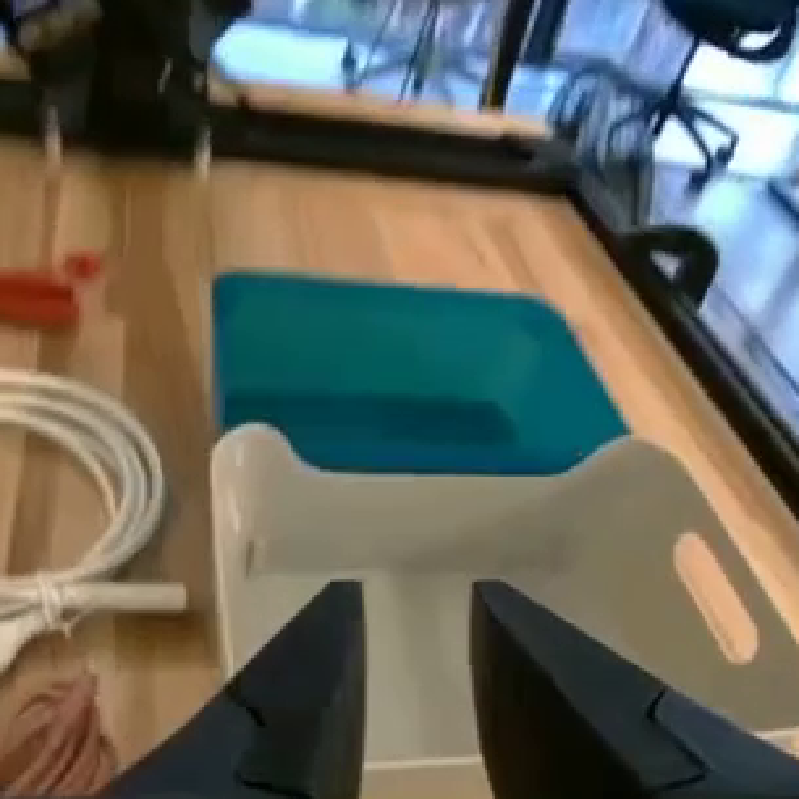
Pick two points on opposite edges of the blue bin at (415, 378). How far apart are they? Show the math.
Actual size: about 19.7 cm
Edge pixels: (212, 365), (607, 395)
Size in the image = sqrt((607 - 212)^2 + (395 - 365)^2) = 396 px
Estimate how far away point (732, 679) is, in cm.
30.9
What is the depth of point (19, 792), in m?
0.278
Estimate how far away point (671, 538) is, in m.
0.345
